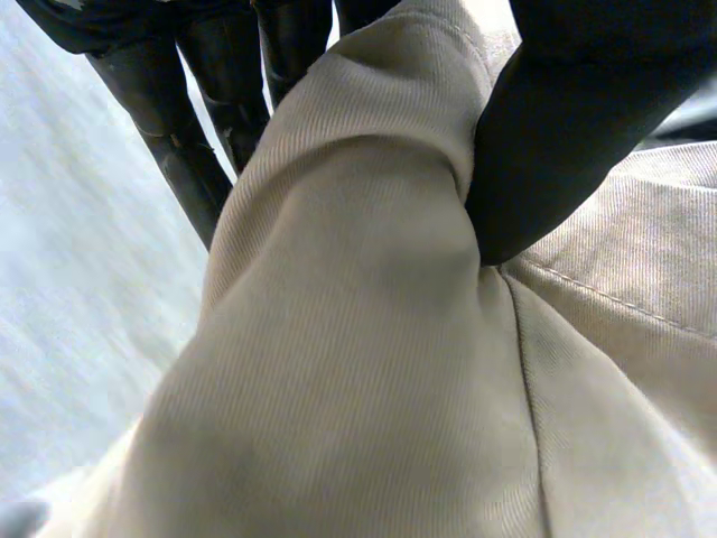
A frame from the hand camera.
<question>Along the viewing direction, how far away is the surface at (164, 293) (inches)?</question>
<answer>22.7 inches</answer>
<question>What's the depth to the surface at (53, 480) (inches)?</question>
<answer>19.5 inches</answer>
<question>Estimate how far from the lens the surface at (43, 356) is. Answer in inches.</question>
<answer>19.5 inches</answer>
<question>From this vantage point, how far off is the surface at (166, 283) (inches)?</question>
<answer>22.8 inches</answer>
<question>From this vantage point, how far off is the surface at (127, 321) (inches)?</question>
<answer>21.6 inches</answer>
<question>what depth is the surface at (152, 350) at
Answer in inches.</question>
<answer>22.2 inches</answer>
